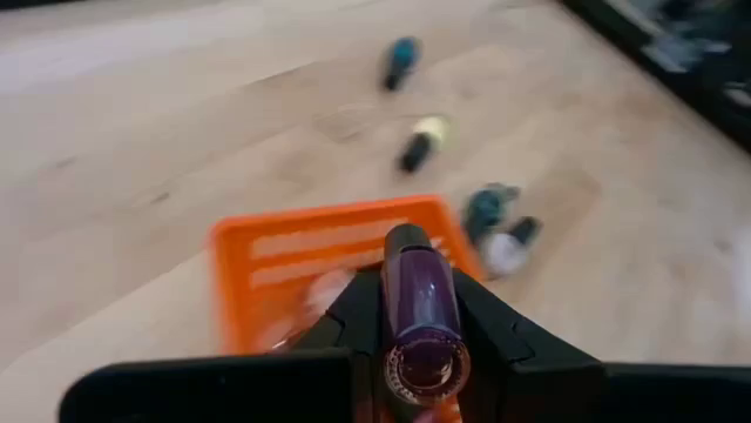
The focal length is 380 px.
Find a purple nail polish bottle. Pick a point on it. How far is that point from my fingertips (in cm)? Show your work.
Where the fingertips would meet: at (413, 282), depth: about 11.0 cm
Purple nail polish bottle: at (419, 304), depth: about 7.4 cm
Forward = object depth - fingertip depth = 7.4 - 11.0 = -3.6 cm
Right of the fingertips: about -0.2 cm
Down from the fingertips: about -0.2 cm
Total distance = sqrt(forward^2 + right^2 + down^2) = sqrt((-3.6)^2 + (-0.2)^2 + (-0.2)^2) = 3.6 cm
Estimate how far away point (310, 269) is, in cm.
18.4
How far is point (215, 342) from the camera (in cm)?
17.9
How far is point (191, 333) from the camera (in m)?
0.178
